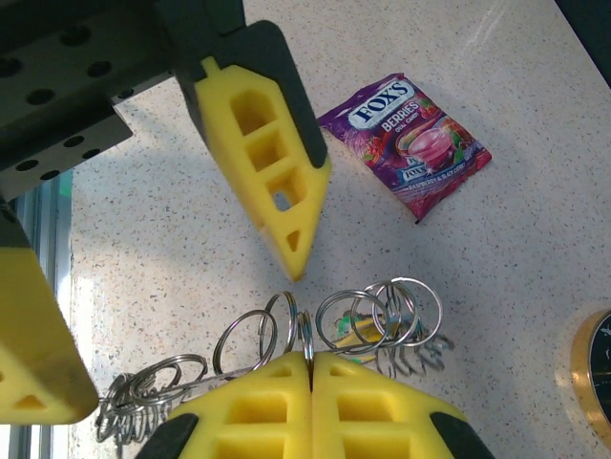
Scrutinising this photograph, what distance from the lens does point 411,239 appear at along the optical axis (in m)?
0.390

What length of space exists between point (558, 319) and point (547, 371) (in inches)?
2.21

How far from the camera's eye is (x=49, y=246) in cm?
33.6

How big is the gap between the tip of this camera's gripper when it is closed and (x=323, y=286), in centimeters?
26.5

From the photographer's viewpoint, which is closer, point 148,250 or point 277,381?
point 277,381

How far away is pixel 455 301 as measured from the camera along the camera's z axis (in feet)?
1.215

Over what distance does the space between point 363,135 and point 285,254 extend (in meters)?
0.321

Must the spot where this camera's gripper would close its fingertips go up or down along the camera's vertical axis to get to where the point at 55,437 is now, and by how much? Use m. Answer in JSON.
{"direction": "down", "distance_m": 0.120}

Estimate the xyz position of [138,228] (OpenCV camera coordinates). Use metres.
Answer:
(-0.159, -0.005, 0.353)

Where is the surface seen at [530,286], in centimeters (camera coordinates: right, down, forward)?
(23.4, 5.6, 38.9)

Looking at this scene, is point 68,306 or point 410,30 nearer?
point 68,306

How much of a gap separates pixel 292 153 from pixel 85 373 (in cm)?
9.3

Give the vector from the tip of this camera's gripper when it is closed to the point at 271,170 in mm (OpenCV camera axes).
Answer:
(-11, -52, 9)

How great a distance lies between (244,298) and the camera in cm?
34.1

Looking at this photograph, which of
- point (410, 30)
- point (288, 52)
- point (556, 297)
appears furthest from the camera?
point (410, 30)

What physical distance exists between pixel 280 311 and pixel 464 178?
252 mm

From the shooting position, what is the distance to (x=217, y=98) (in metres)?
0.093

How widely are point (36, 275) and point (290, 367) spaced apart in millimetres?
98

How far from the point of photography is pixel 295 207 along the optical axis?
0.350 feet

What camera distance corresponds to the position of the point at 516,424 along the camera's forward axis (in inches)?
13.08

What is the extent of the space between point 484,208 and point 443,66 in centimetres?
21.4

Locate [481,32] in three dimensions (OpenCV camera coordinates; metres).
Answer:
(0.255, -0.292, 0.540)

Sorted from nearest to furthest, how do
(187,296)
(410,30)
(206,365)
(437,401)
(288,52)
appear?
(437,401)
(288,52)
(206,365)
(187,296)
(410,30)

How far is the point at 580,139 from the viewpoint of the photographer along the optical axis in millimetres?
484

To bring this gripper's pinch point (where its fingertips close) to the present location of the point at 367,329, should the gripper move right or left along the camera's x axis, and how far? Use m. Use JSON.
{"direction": "right", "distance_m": 0.053}

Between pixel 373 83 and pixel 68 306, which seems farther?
pixel 373 83

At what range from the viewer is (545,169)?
0.454 m
